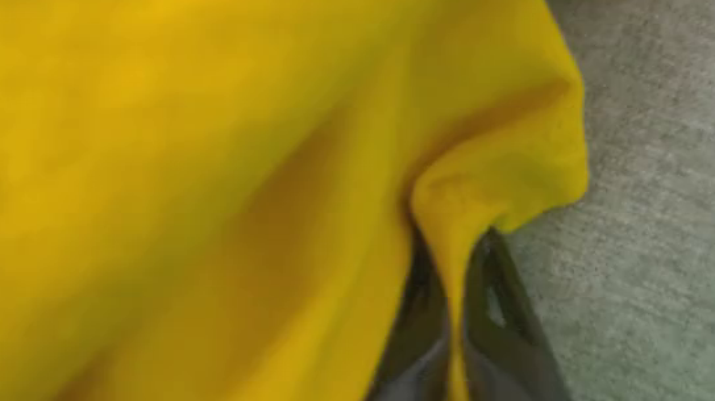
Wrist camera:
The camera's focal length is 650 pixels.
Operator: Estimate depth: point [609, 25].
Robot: Roughly 107 mm from the viewpoint.
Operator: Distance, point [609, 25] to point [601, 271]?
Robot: They're about 43 mm apart.
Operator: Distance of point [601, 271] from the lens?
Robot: It's 98 mm away.
